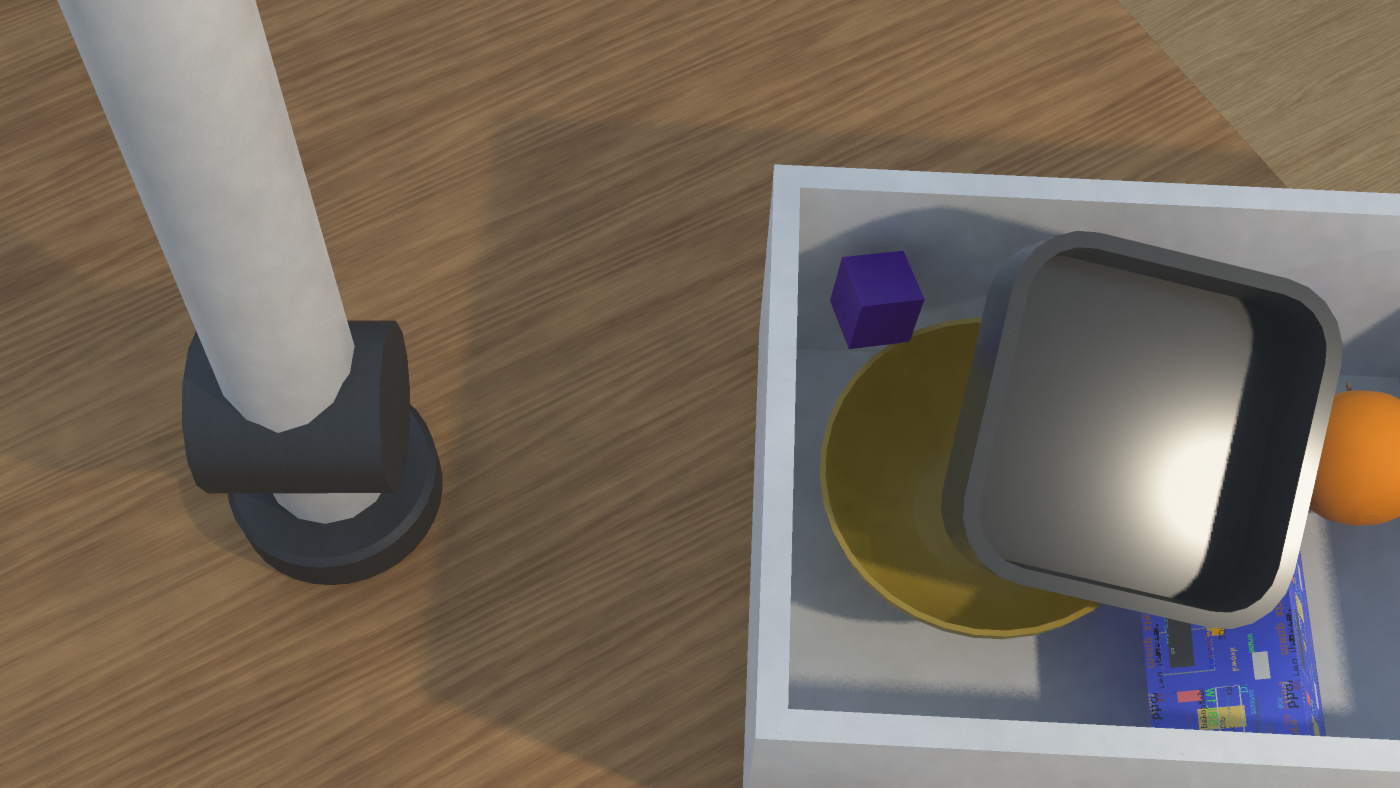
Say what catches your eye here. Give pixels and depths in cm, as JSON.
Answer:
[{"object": "block", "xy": [876, 299], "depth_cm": 80.7}]

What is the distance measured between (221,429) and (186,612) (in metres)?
0.156

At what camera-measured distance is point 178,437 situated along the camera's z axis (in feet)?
3.001

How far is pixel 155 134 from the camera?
59.4 cm

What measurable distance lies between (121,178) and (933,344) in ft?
1.748

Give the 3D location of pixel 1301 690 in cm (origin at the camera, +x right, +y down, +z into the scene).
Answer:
(28.7, 14.2, 74.3)

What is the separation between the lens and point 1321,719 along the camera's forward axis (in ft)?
2.611

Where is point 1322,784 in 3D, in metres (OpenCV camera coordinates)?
(0.274, 0.172, 0.684)

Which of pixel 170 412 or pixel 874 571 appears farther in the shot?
pixel 170 412

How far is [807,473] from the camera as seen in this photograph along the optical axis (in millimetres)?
905

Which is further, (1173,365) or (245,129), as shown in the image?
(1173,365)

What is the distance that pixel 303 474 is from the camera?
0.776 meters

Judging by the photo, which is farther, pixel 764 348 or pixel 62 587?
pixel 62 587

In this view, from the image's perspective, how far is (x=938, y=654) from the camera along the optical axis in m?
0.855

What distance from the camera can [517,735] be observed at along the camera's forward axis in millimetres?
835

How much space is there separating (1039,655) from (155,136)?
0.531m

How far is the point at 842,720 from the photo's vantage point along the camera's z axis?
2.190 ft

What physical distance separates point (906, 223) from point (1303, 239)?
20.8 cm
